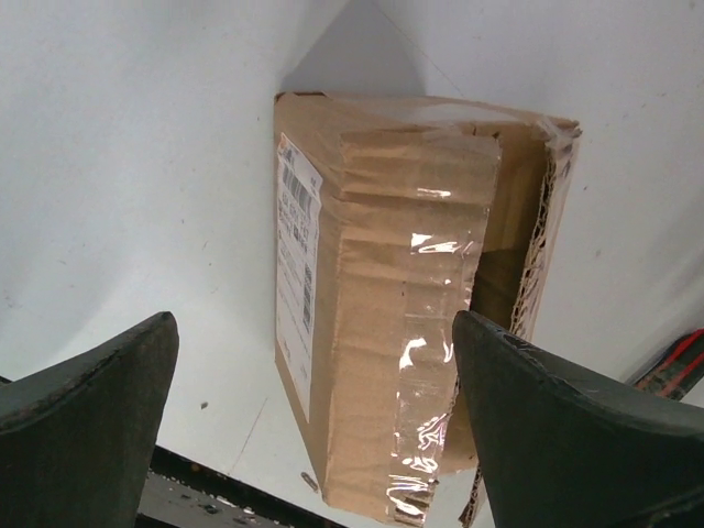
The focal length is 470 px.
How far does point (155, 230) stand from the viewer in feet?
0.86

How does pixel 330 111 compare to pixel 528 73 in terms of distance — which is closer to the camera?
pixel 330 111

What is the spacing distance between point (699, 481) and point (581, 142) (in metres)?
0.32

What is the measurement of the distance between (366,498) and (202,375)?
0.490 feet

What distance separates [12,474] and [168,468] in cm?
31.1

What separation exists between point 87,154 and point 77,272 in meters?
0.07

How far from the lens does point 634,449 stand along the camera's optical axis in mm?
66

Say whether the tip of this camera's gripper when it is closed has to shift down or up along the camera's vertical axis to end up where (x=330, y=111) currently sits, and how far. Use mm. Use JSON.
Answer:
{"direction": "up", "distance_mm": 78}

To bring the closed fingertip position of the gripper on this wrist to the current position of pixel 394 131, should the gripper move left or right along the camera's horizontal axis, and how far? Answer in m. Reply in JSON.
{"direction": "right", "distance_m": 0.025}

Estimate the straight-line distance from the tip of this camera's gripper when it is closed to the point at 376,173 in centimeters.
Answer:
5.2

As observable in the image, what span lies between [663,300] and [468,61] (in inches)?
11.94

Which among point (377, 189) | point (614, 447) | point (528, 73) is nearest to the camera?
point (614, 447)

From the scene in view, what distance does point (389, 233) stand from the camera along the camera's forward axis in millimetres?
162

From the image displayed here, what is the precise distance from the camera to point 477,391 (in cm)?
12.6

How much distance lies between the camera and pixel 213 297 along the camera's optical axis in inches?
11.51

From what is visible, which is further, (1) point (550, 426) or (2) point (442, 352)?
(2) point (442, 352)

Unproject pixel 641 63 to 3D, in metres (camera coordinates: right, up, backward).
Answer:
(0.192, 0.134, -0.325)

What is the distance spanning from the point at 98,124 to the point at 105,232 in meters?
0.06

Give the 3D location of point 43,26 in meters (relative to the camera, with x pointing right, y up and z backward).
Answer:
(-0.142, 0.109, -0.207)

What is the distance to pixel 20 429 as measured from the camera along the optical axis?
0.07 m

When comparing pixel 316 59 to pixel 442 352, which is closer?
pixel 442 352

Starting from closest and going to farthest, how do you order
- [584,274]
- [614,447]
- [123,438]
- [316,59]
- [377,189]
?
1. [614,447]
2. [123,438]
3. [377,189]
4. [316,59]
5. [584,274]

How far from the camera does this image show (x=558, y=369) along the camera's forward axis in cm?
9.8

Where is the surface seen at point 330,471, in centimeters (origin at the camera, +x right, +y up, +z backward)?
(-1.0, -9.4, -21.3)

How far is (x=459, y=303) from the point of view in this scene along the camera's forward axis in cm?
16.8

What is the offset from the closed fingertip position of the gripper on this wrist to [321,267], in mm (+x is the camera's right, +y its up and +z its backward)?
(0, 17, -38)

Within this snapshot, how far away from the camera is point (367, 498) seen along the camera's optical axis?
0.703 ft
